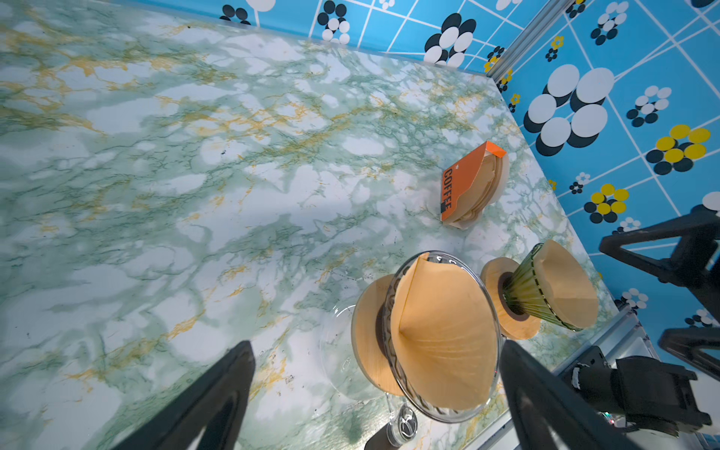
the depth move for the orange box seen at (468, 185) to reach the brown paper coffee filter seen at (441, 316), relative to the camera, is closer
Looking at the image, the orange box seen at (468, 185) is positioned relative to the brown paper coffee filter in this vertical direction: up.
